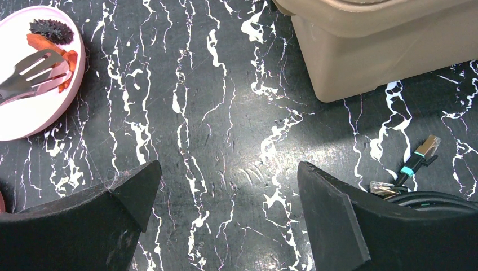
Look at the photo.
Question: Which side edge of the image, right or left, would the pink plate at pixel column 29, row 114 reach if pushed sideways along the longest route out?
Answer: Right.

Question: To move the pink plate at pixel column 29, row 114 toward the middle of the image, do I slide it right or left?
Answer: Right.

